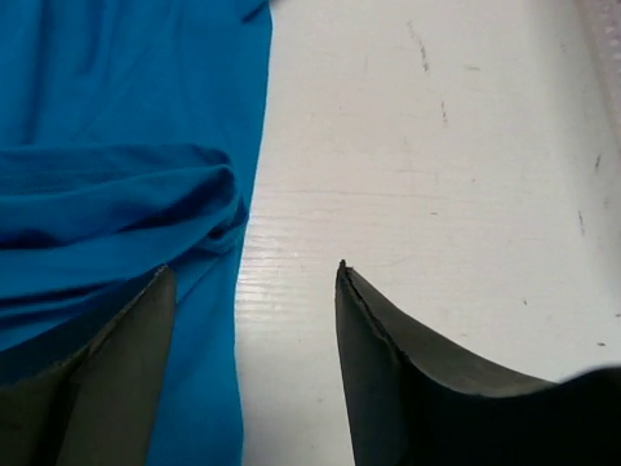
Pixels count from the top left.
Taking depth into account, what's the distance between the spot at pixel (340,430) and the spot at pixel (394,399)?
16.8 cm.
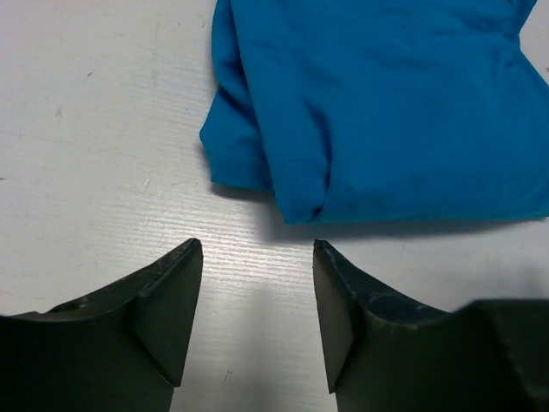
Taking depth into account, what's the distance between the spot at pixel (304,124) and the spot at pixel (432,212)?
9.2 cm.
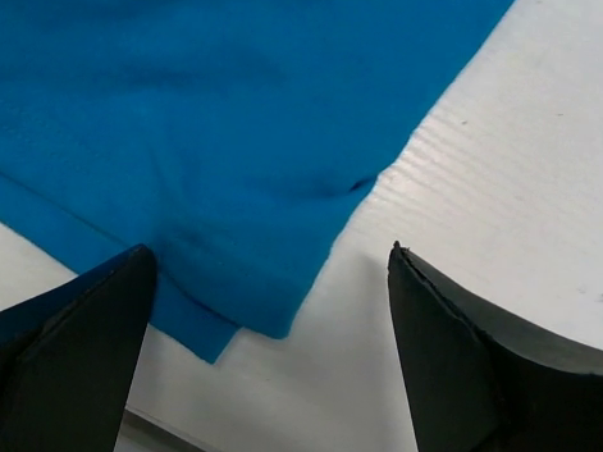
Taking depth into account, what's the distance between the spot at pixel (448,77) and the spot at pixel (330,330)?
9.1 cm.
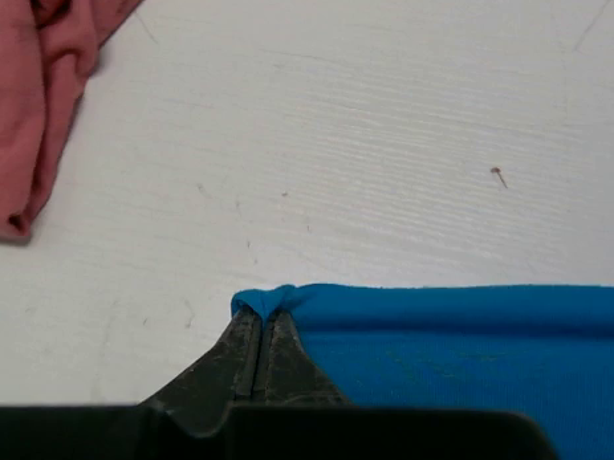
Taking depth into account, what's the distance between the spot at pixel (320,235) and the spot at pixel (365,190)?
2.8 cm.
